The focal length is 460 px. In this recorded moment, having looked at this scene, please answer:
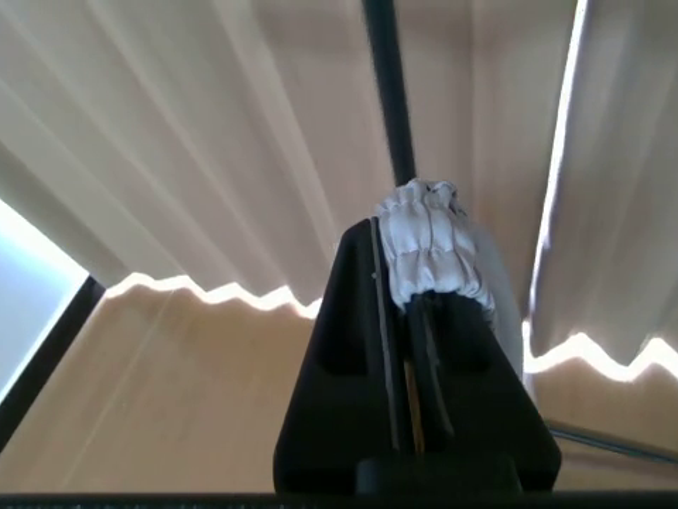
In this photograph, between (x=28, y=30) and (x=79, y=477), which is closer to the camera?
(x=28, y=30)

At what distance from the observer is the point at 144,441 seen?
4.134 feet

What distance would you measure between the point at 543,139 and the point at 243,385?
1.001 m

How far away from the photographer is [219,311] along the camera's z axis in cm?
144.2

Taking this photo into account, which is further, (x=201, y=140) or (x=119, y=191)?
(x=119, y=191)

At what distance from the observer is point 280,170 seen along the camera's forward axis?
0.908 m

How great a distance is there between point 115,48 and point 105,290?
1063 mm

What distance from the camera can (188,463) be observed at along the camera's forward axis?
1.194 m

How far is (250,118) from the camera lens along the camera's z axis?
2.658ft

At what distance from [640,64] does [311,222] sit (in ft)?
2.222

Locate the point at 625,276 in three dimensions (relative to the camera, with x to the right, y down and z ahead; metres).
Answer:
(0.520, 0.040, 0.813)

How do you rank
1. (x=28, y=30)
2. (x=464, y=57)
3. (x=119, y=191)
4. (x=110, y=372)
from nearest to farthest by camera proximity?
(x=464, y=57) → (x=28, y=30) → (x=119, y=191) → (x=110, y=372)

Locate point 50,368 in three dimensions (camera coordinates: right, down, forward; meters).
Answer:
(-0.957, 0.377, 1.528)

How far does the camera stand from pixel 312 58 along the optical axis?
0.654 m

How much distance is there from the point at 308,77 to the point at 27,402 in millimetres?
1436

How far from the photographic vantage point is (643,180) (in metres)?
0.636

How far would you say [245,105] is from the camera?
2.588ft

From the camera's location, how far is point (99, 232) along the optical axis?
1.414 metres

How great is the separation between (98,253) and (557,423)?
1431 millimetres

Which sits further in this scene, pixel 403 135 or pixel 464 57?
pixel 464 57

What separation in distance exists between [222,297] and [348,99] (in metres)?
0.946

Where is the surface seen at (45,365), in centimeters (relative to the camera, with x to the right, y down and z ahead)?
(-96.2, 36.4, 151.4)

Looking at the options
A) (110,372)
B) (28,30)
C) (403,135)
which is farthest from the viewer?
(110,372)
